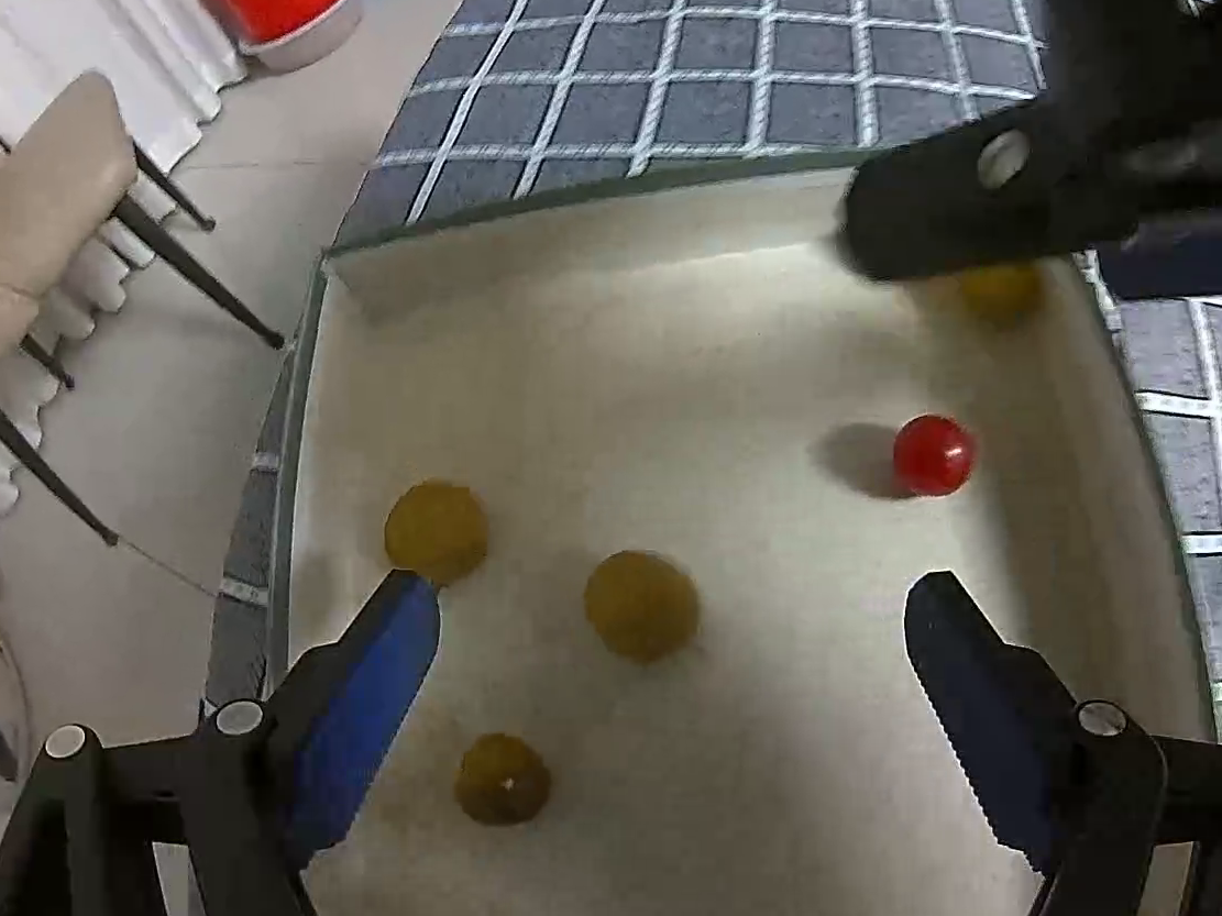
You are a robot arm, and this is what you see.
How wide must the gripper open to fit around the yellow-green fruit, in inches?
Answer: ~1.0 inches
Give an estimate of the distance between the red cherry tomato seen at (x=935, y=453) and the cream-lined tray seen at (x=1094, y=348). (in inches)
Answer: ~2.0 inches
